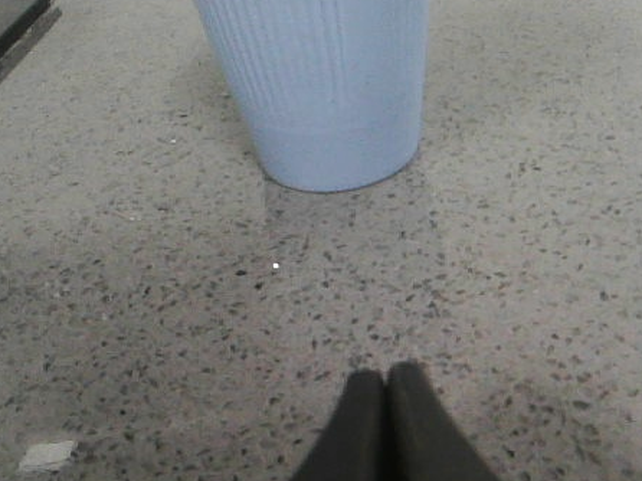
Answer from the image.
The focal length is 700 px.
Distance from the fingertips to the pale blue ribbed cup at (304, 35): 112 mm.
